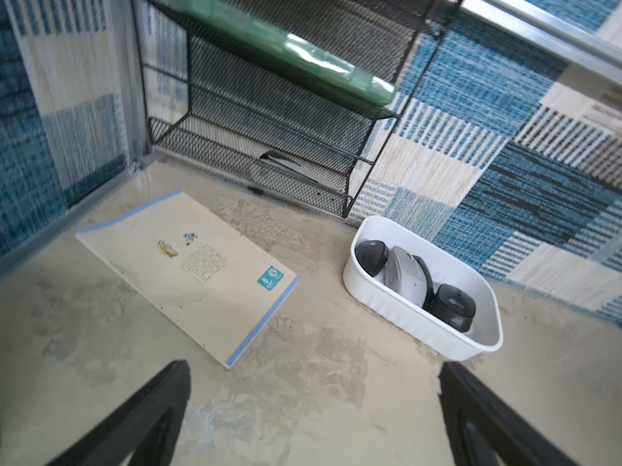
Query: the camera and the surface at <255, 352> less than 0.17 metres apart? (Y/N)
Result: N
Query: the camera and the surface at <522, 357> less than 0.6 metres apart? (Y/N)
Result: Y
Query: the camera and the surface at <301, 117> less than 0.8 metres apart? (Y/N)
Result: Y
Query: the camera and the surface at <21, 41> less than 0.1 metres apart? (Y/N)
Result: N
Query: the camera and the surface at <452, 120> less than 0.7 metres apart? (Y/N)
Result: Y
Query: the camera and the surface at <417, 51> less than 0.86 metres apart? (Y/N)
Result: Y
